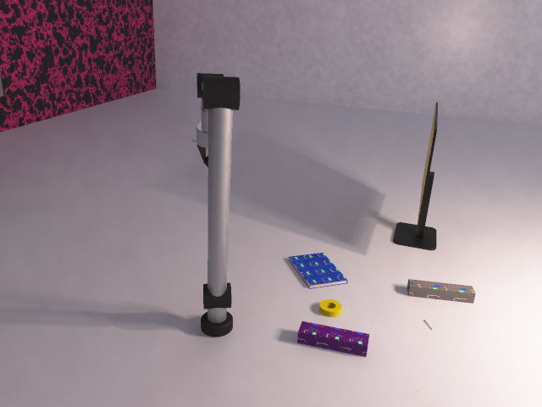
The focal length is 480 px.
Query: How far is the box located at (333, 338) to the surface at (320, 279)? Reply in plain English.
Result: That's roughly 0.3 m.
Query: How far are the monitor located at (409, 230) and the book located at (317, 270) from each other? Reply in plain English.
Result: About 0.6 m.
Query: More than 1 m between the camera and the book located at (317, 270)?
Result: Yes.
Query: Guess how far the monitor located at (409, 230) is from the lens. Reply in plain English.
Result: Close to 2.0 m.
